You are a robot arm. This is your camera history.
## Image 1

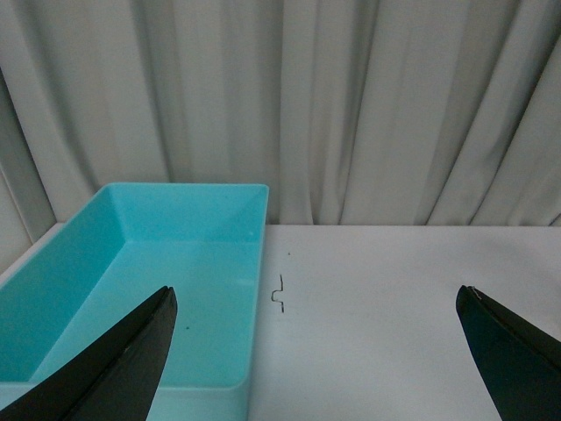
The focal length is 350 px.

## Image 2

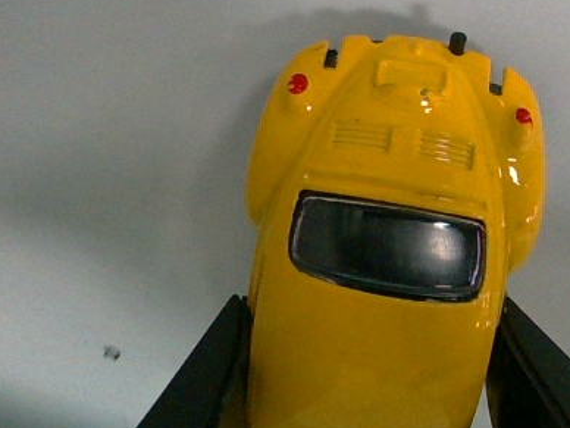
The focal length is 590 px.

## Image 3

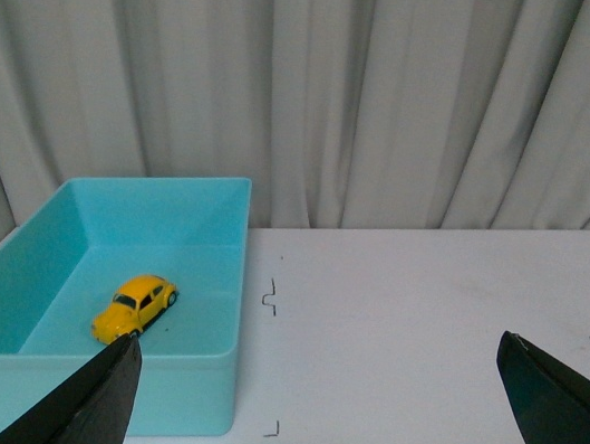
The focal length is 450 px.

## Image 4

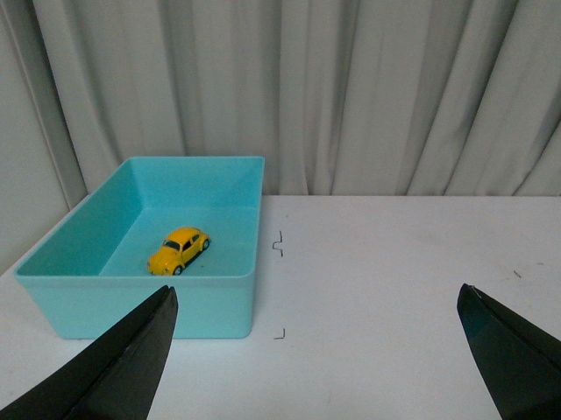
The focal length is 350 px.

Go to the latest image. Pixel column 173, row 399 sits 33.7 cm from the camera.
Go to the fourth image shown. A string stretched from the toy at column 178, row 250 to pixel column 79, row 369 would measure 39.8 cm.
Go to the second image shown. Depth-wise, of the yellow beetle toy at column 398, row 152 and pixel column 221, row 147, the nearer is the yellow beetle toy at column 398, row 152.
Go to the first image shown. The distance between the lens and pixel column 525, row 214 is 59.8 cm.
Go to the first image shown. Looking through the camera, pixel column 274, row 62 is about 46.4 cm away.
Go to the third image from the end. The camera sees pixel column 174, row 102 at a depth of 11.4 cm.
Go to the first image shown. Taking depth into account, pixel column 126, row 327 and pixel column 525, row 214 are 69.2 cm apart.
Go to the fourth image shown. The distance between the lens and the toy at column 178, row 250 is 45.4 cm.
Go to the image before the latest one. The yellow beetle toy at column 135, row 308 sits 41.9 cm from the camera.
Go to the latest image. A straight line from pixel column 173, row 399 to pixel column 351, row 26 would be 52.8 cm long.
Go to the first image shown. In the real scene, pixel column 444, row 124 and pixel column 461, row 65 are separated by 8.1 cm, point to point.
